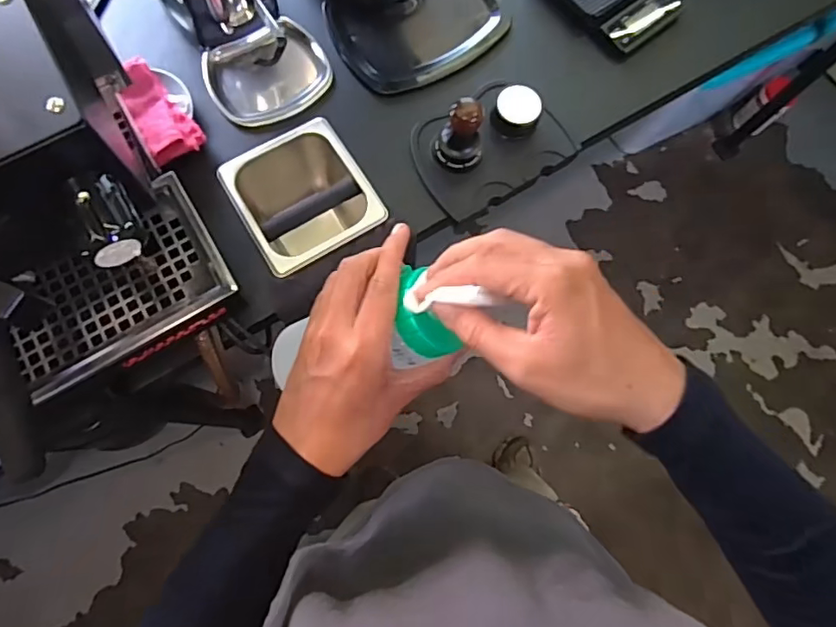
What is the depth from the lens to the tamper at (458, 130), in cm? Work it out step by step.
Edges: (461, 98), (456, 171)
Physical size parallel to the image plane ≈ 9.0 cm
Size in pixels = sqrt((461 - 456)^2 + (171 - 98)^2) = 73 px
Focal length ≈ 560 px
Distance from the camera = focal length * physical size / size in pixels = 560 * 9.0 / 73 = 69.0 cm
